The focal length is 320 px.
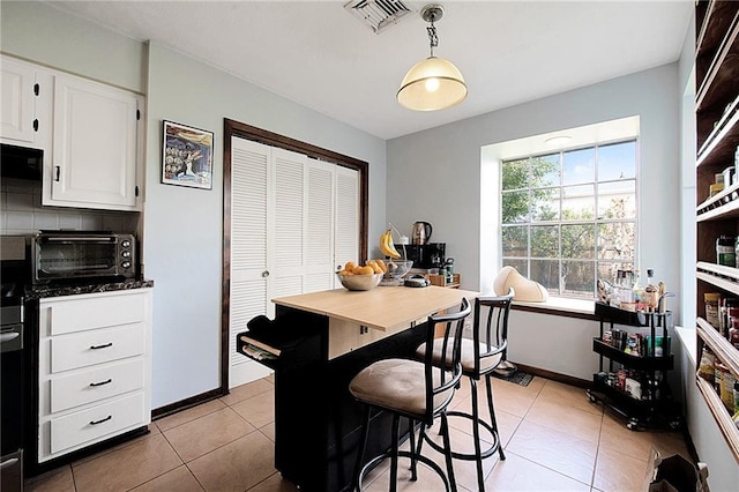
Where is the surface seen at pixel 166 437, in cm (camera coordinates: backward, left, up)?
(-206, 132, -125)

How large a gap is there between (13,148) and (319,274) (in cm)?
244

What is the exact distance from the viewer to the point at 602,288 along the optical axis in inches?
100

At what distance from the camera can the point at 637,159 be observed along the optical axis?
2869 mm

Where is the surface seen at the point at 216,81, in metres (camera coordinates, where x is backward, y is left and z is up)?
(-2.57, 1.25, 1.34)

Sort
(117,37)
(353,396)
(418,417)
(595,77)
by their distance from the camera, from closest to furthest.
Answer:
(418,417)
(353,396)
(117,37)
(595,77)

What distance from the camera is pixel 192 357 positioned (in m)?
2.43

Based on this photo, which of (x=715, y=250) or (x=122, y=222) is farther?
(x=122, y=222)

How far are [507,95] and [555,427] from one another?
279 centimetres

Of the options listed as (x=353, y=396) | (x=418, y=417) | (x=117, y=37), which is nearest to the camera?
(x=418, y=417)

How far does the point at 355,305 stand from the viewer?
143cm

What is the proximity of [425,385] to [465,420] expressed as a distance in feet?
4.18

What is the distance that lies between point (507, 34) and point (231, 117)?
218 centimetres

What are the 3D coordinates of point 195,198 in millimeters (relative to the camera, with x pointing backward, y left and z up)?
(-2463, 1354, 373)

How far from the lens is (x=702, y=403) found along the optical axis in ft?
5.42

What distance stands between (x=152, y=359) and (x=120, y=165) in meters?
1.37

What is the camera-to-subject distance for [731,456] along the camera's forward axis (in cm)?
124

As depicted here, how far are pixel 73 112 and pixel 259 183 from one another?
1300mm

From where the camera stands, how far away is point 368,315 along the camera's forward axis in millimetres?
1233

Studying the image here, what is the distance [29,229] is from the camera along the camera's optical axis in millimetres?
2072

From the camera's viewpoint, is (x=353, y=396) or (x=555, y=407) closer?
(x=353, y=396)

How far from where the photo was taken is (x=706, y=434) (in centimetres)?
159

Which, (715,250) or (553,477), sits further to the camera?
(553,477)
